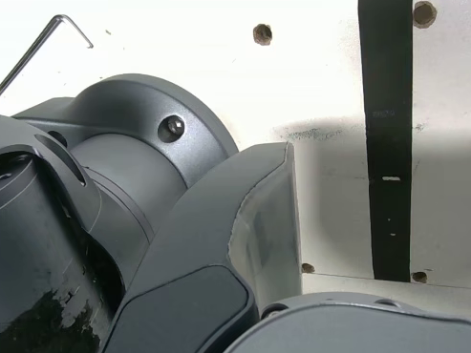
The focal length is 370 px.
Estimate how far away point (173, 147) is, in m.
0.176
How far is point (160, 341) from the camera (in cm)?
6.3
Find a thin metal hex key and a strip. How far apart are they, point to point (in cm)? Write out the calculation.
Thin metal hex key: at (32, 47), depth: about 19.1 cm
Strip: at (386, 133), depth: about 16.6 cm
Difference in the image plane: about 18.2 cm
Depth difference = 19.1 - 16.6 = 2.5 cm
Straight-line distance = sqrt(difference in the image plane^2 + depth difference^2) = sqrt(18.2^2 + 2.5^2) = 18.4 cm
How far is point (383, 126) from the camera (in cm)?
16.4
